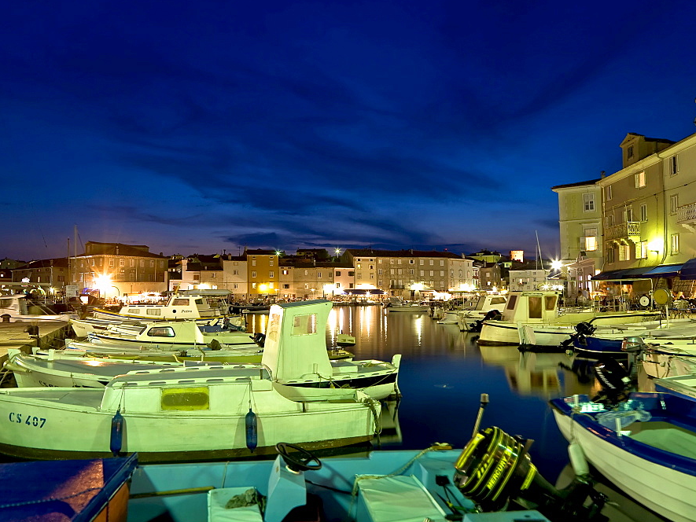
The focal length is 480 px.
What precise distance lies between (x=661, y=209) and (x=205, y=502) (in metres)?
40.3

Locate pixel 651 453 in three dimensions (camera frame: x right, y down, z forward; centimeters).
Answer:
(466, 295, 727)

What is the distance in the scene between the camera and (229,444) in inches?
395

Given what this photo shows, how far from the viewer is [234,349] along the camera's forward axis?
2041cm

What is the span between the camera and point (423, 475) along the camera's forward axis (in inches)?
281

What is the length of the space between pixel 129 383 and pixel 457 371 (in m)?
17.4

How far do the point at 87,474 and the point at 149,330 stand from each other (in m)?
18.7

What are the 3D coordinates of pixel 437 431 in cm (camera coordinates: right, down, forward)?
(260, 494, 1382)

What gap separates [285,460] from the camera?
21.7 feet

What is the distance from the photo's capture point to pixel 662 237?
36410 mm

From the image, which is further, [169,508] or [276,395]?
[276,395]

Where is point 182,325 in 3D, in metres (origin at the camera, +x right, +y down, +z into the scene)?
(-8.02, 3.11, 23.18)

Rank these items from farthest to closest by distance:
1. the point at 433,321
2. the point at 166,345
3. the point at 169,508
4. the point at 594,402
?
the point at 433,321 → the point at 166,345 → the point at 594,402 → the point at 169,508

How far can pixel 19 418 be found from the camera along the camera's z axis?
990 cm

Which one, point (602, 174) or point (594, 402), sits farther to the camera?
point (602, 174)

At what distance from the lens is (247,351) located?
64.3 feet

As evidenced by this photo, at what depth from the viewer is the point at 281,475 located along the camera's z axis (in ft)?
20.4

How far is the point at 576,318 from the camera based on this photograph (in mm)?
31886

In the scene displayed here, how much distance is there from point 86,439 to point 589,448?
9.82 meters

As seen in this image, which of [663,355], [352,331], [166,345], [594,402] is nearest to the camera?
[594,402]

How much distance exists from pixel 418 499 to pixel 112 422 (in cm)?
654

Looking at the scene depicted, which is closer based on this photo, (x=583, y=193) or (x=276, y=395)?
(x=276, y=395)

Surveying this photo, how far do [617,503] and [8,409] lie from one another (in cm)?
1198
